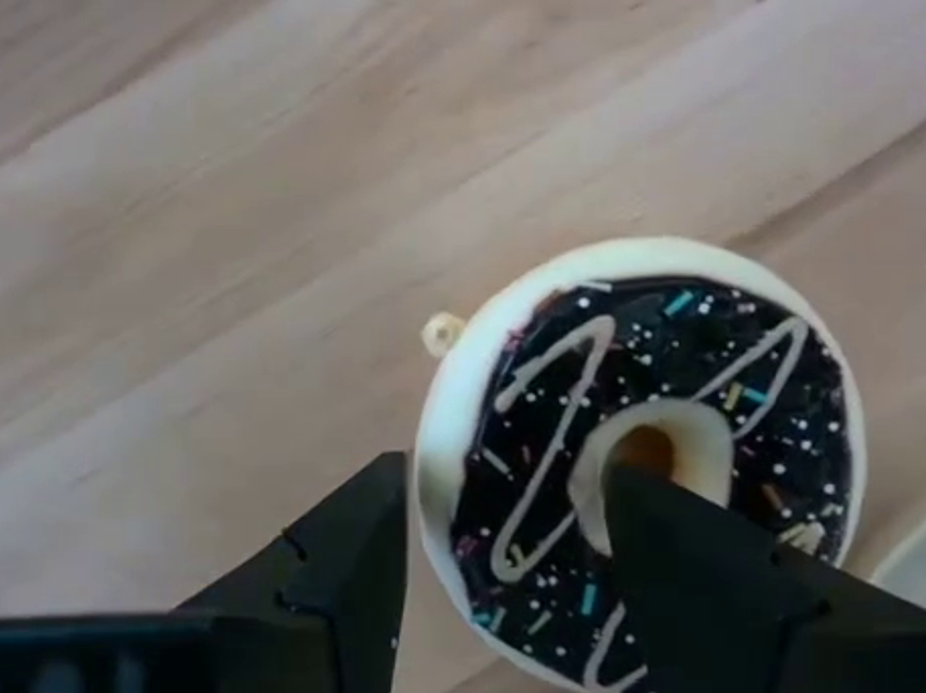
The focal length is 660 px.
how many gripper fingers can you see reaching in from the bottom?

two fingers

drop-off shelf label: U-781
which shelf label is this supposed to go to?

it should go to the shelf labelled U-781.

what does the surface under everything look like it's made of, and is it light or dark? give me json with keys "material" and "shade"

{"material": "wood", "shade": "light"}

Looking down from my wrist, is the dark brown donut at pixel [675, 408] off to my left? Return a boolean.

false

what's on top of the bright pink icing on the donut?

the icing is actually very dark, not pink, and it has sprinkles and pale zigzag lines on it.

